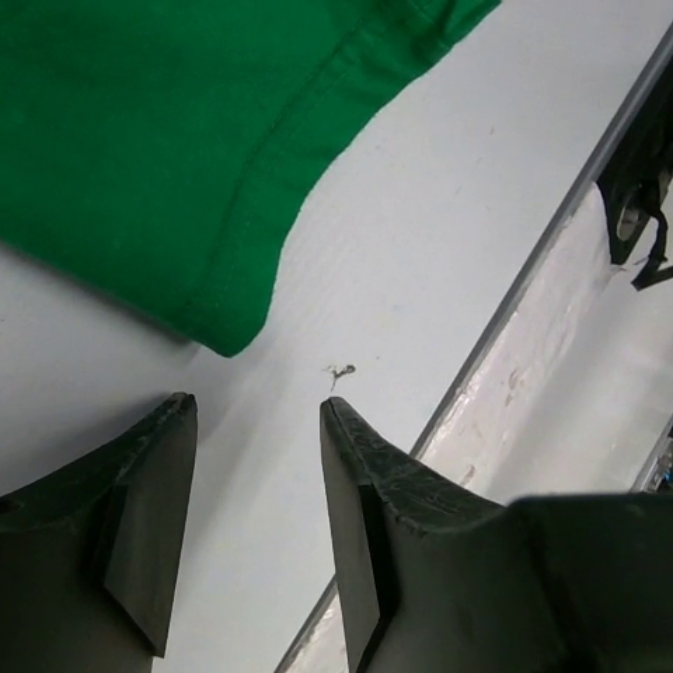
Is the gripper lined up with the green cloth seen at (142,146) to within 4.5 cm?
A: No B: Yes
A
